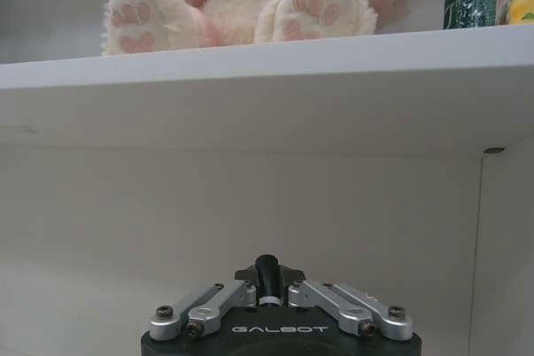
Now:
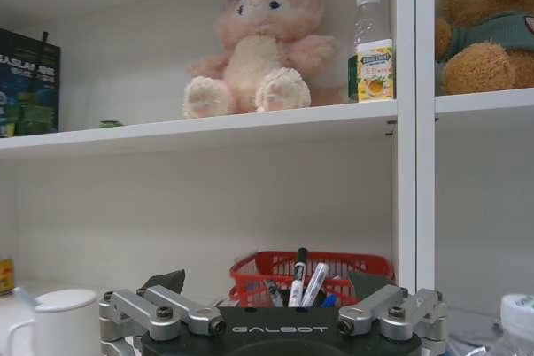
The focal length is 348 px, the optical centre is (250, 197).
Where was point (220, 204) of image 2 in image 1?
[181, 239]
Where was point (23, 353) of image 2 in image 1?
out of view
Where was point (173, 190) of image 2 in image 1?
[113, 209]
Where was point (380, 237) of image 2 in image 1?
[451, 333]
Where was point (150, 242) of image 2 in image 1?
[71, 285]
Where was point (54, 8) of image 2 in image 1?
out of view
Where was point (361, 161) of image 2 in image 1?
[427, 195]
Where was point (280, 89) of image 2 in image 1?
[315, 3]
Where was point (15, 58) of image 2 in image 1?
out of view
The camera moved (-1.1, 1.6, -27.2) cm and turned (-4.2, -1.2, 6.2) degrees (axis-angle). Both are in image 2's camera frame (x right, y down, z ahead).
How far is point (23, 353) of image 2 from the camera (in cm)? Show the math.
In image 1: out of view, so can't triangulate
Depth: about 52.7 cm
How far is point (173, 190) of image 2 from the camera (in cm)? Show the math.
In image 1: (113, 209)
Lens distortion: small
Corrected for the turn = (113, 209) rotated by (4.2, 1.2, -6.2) degrees = (122, 198)
Shift in x = 122 - 173 = -51 px
Pixels from centre = 122 - 250 = -128 px
Depth = (focal length * move right - pixels from centre * move ahead) / shift = (348 * (-1.1) - (-128) * (-27.2)) / (-51) = (-382.8 - 3481.6) / (-51) = -3864.4 / (-51) = 75.8 cm
